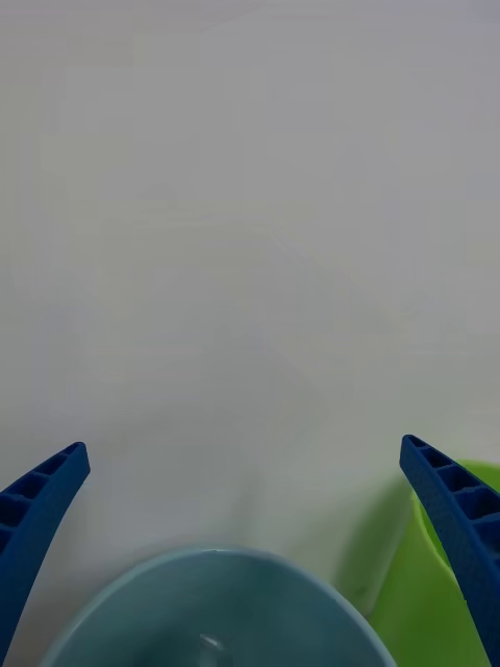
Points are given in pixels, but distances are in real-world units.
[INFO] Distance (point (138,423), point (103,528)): 0.066 meters
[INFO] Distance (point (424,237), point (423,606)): 0.237 meters
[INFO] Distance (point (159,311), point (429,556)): 0.233 meters
